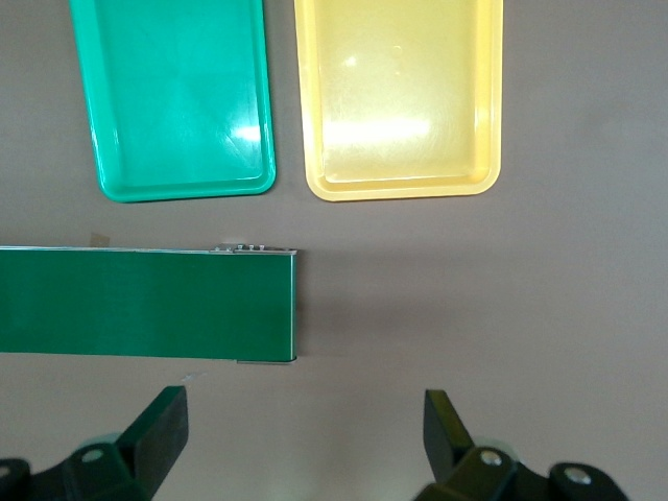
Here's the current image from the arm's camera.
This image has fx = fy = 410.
From the viewpoint of this shot, is the yellow tray at [397, 94] under 200 mm away?
Answer: no
Could you estimate how far the spot at pixel [478, 261] is from the camera, in mm?
Answer: 591
Where along the depth axis is the spot at pixel [234, 158], counting from the camera, in mm?
Answer: 576
So which is further, the spot at pixel [207, 405] or the spot at pixel [20, 464]?
Answer: spot at pixel [207, 405]
Find the depth of the spot at pixel [396, 235]. Report lengths in mm.
Answer: 588
